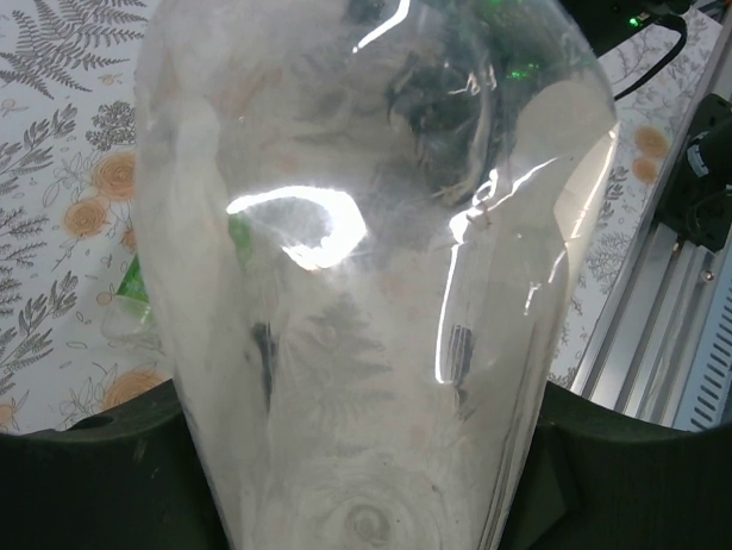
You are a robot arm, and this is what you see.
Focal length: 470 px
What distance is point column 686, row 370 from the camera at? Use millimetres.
399 millimeters
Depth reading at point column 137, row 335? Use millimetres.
304 millimeters
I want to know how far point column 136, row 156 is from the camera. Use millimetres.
355 millimeters
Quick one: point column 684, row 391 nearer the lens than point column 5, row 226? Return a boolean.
False
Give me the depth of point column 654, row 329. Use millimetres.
409 millimeters
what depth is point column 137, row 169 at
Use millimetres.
349 millimeters
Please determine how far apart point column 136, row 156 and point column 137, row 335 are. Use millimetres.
143 millimeters
